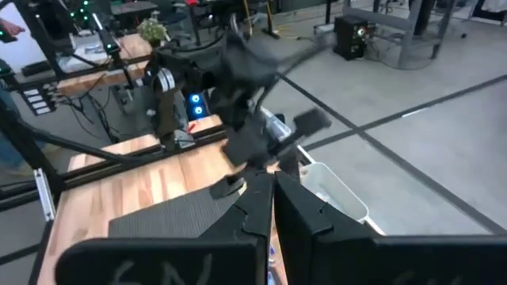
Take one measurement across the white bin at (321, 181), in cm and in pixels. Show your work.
Actual span ≈ 18.7 cm
Edge pixels: (306, 166), (361, 221)
Span in the image = √((361 − 306)² + (221 − 166)²) = 78 px
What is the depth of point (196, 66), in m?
0.374
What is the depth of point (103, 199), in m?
0.766
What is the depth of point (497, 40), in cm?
348.8
